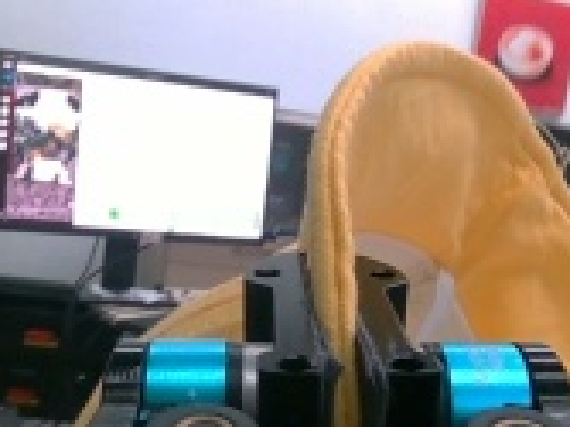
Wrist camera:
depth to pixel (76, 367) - 254 cm
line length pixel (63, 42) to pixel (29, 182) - 156 cm
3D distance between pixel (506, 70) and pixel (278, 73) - 108 cm
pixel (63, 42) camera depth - 293 cm
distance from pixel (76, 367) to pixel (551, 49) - 253 cm
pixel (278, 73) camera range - 315 cm
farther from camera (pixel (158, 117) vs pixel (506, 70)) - pixel (506, 70)
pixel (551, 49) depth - 352 cm
